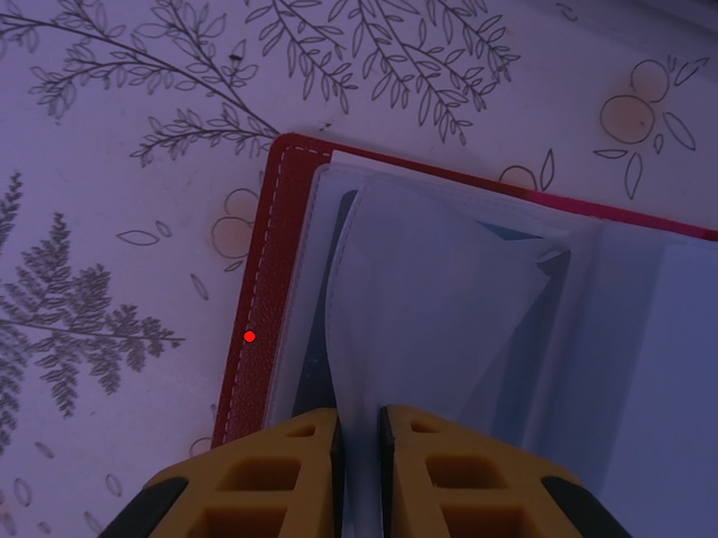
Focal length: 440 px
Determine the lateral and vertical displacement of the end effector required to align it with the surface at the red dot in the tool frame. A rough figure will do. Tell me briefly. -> Slide 26 mm to the left and 12 mm up.
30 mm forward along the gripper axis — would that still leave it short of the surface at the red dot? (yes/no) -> no
